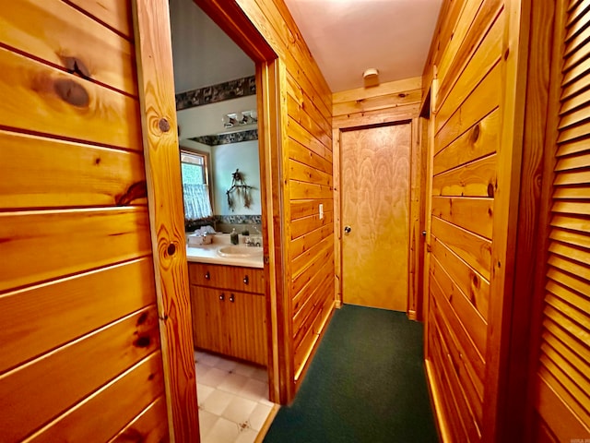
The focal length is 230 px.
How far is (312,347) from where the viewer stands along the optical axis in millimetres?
1898

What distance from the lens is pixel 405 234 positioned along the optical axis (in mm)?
2510

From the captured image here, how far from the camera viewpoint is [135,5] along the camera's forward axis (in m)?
0.55

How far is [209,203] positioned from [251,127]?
3.03 feet

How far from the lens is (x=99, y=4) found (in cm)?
50

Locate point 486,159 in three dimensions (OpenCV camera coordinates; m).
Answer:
(0.64, -0.21, 0.77)

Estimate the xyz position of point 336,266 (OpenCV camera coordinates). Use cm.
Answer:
(50, 53, 270)

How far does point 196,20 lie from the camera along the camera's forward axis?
1.35m

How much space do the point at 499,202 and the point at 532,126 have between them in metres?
0.20

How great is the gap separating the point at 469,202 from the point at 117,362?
4.08 ft

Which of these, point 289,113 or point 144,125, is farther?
point 289,113

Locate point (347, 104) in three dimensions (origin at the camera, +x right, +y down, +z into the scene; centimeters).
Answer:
(57, -127, 248)

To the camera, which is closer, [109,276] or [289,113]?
[109,276]

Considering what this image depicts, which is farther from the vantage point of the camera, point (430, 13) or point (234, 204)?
point (234, 204)

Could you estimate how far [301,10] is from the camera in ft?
4.64

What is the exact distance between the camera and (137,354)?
58cm

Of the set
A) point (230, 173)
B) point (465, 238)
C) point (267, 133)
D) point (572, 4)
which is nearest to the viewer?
point (572, 4)

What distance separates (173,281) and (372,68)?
2335 millimetres

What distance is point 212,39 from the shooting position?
150cm

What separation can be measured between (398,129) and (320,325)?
84.3 inches

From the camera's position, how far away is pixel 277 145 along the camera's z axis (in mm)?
1283

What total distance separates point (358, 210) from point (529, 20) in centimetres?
213

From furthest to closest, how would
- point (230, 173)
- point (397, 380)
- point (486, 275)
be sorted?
point (230, 173)
point (397, 380)
point (486, 275)
